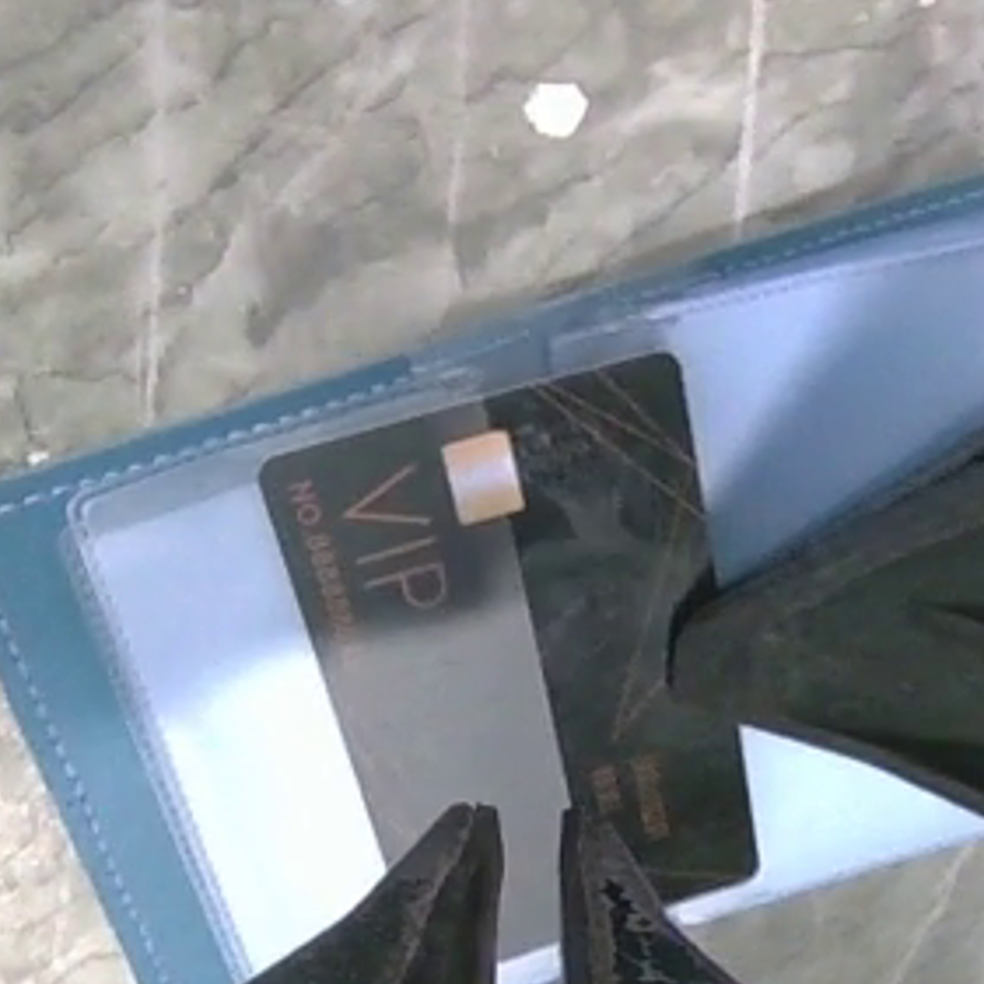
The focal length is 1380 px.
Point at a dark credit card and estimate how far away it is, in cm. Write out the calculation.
Pixel: (495, 558)
Edge pixels: (339, 708), (672, 625)
Size in the image = √((672 - 339)² + (708 - 625)²) = 343 px
True size ≈ 4.5 cm
Distance from the camera = focal length · true size / size in the image = 1380 · 4.5 / 343 = 18.1 cm
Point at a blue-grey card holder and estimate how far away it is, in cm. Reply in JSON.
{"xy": [845, 348], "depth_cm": 18.6}
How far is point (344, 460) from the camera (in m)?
0.167
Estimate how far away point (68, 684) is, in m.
0.171
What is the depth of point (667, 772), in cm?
19.4
